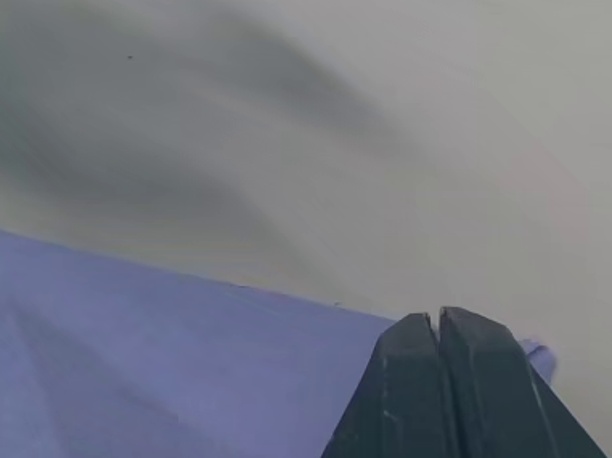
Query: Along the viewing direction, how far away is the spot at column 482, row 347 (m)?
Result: 0.072
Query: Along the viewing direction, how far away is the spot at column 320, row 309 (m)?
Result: 0.115
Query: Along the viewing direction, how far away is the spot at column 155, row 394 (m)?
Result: 0.109
